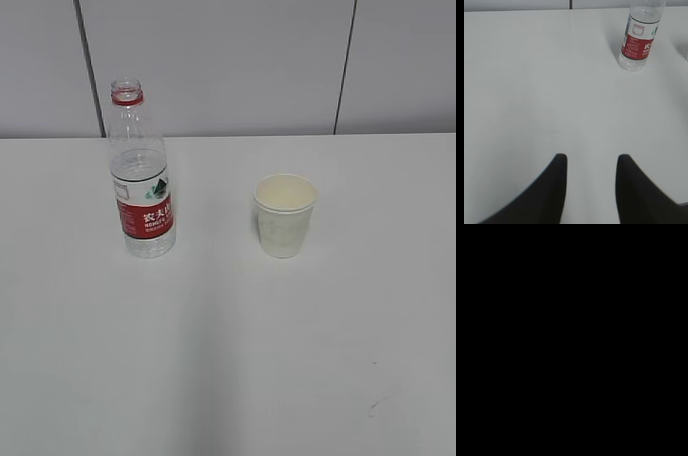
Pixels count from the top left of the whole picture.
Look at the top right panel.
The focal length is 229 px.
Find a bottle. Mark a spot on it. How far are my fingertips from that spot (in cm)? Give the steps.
Where the fingertips would meet: pixel (593, 165), depth ≈ 12.0 cm
Bottle: pixel (638, 39), depth ≈ 44.2 cm
Ahead = object depth − fingertip depth = 44.2 − 12.0 = 32.2 cm
Right of the fingertips ≈ 9.2 cm
Down from the fingertips ≈ -15.7 cm
Distance = √(ahead² + right² + down²) = √(32.2² + 9.2² + (-15.7)²) = 37.0 cm
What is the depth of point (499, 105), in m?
0.413
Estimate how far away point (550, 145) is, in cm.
36.8
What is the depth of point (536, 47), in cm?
53.6
